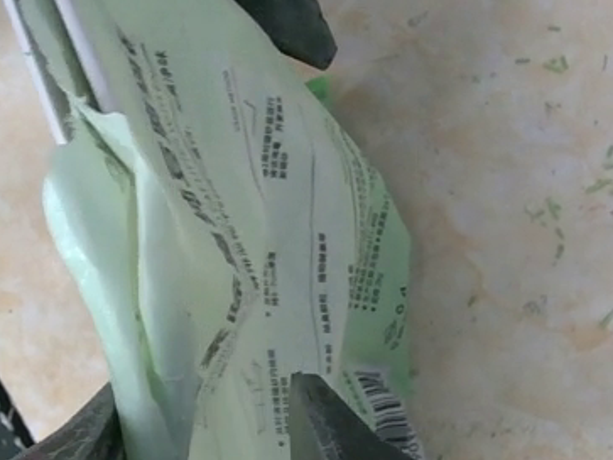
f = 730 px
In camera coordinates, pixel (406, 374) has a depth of 0.361 m.
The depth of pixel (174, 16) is 0.156 m.
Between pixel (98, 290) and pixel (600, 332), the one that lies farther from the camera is pixel (600, 332).
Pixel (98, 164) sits 0.118 m from the camera.
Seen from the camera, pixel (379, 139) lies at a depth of 0.382 m.
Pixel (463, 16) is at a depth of 0.380 m.
